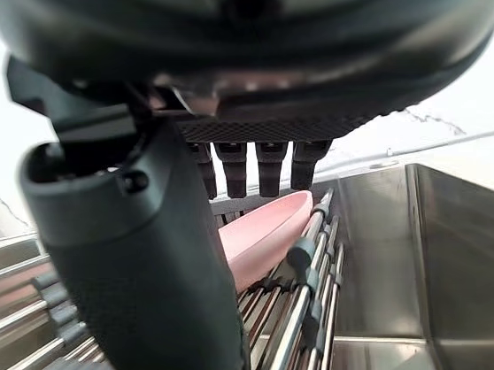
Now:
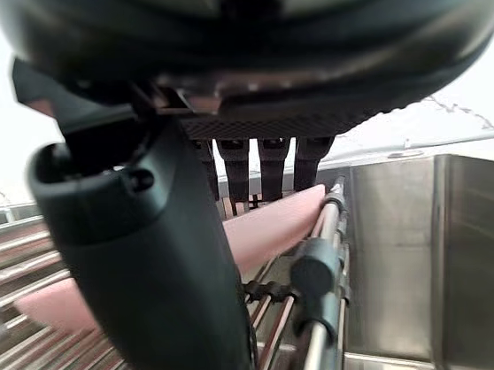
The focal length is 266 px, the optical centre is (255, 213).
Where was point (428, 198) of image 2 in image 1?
[404, 201]
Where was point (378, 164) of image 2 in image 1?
[361, 175]
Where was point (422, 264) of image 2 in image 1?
[406, 254]
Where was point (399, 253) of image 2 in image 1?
[386, 247]
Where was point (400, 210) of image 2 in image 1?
[383, 212]
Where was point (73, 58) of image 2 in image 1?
on the gripper
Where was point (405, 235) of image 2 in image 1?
[389, 232]
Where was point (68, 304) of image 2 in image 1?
hidden
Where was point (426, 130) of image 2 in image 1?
[406, 140]
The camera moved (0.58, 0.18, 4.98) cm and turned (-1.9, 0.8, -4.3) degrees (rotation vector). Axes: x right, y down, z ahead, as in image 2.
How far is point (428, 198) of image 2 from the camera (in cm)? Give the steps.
In image 1: (404, 201)
Lens distortion: small
Corrected for the turn = (404, 201) rotated by (1.9, -0.8, 4.3) degrees = (400, 203)
Parallax in x = 400 - 428 = -28 px
Pixels from centre = 400 - 255 = 145 px
Depth = (focal length · move right - pixels from centre · move ahead) / parallax = (266 · 0.58 - 145 · 4.98) / (-28) = (154.28 - 722.1) / (-28) = -567.82 / (-28) = 20.3 cm
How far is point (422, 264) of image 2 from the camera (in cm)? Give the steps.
In image 1: (406, 254)
Lens distortion: small
Corrected for the turn = (406, 254) rotated by (1.9, -0.8, 4.3) degrees = (397, 256)
Parallax in x = 397 - 422 = -25 px
Pixels from centre = 397 - 255 = 142 px
Depth = (focal length · move right - pixels from centre · move ahead) / parallax = (266 · 0.58 - 142 · 4.98) / (-25) = (154.28 - 707.16) / (-25) = -552.88 / (-25) = 22.1 cm
